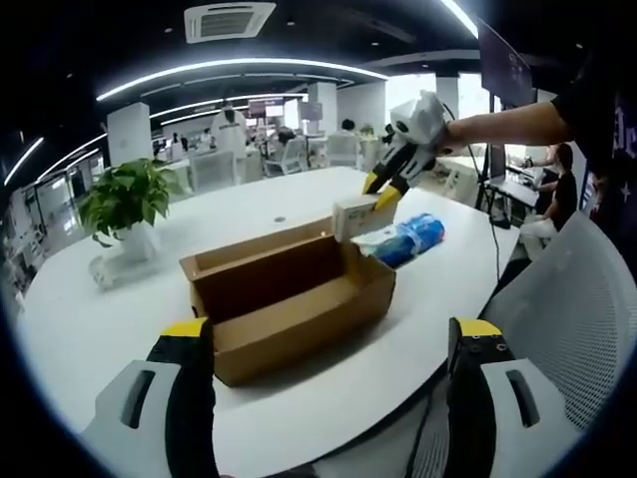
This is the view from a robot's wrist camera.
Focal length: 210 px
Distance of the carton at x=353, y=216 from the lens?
30.8cm.
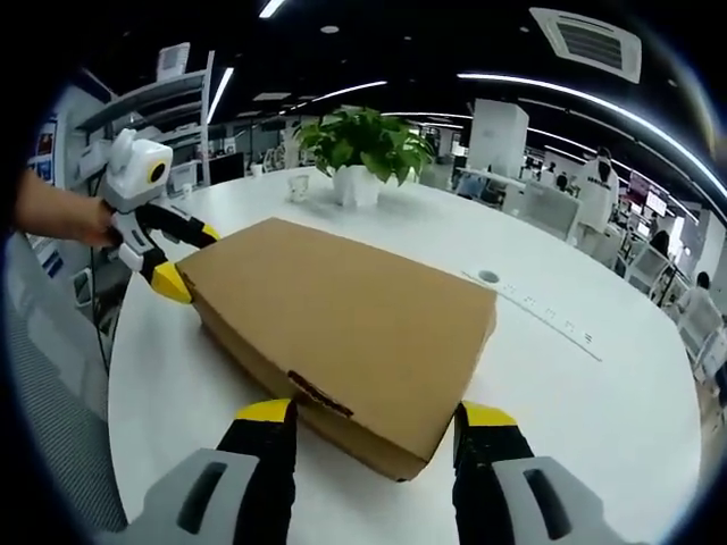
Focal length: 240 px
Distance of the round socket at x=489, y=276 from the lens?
39.6cm.
